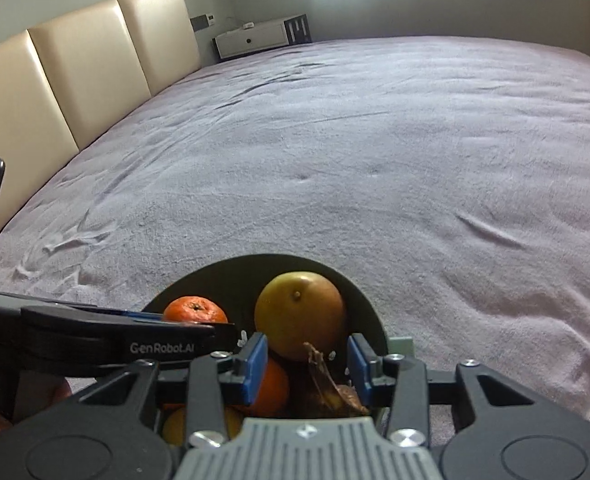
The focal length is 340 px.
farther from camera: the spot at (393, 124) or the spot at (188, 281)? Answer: the spot at (393, 124)
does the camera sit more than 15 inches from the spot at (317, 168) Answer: yes
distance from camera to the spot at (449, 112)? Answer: approx. 22.1 inches
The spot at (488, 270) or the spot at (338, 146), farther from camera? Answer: the spot at (338, 146)
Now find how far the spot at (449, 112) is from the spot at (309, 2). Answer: approx. 71.4 inches
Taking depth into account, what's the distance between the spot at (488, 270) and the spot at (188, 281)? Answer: approx. 10.5 inches
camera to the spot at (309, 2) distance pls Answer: approx. 71.7 inches
